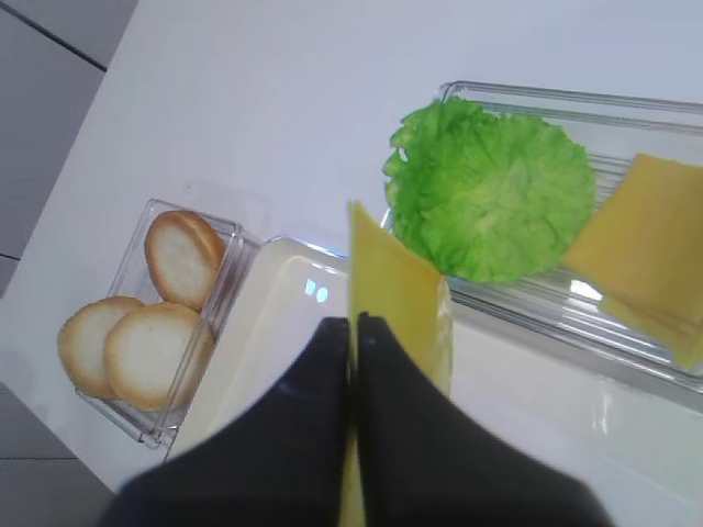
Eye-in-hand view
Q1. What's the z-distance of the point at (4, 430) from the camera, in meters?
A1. 1.102 m

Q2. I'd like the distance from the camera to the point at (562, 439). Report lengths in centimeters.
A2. 32.4 cm

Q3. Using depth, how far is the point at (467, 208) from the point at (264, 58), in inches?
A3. 13.4 in

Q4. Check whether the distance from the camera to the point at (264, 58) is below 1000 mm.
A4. yes

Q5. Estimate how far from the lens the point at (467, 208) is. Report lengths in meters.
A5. 0.357 m

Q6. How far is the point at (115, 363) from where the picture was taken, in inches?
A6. 18.4 in

